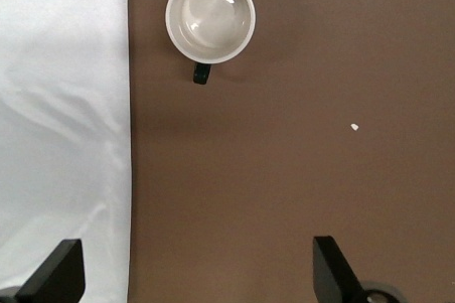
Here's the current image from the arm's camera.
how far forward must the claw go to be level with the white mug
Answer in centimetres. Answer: 35 cm
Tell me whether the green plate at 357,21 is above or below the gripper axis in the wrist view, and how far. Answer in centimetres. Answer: not in this picture
